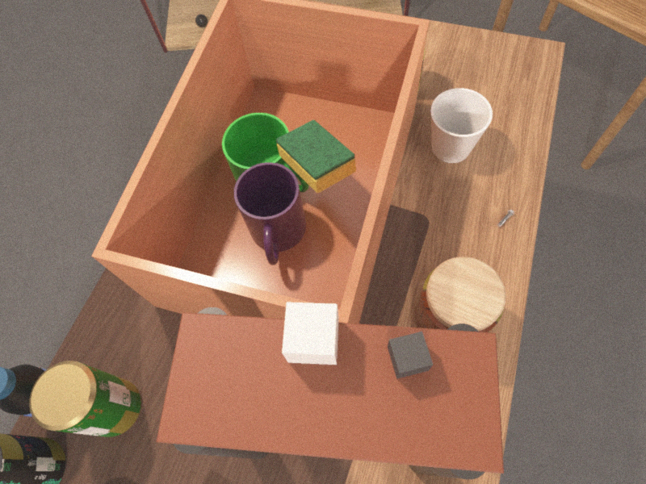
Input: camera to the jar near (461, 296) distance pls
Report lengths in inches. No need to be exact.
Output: ~21 inches
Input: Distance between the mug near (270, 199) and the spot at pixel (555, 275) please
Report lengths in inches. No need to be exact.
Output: ~37 inches
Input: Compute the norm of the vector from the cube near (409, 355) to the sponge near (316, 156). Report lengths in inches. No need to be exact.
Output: ~12 inches
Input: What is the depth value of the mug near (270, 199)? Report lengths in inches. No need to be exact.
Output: ~27 inches
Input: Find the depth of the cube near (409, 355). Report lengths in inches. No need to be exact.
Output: ~13 inches
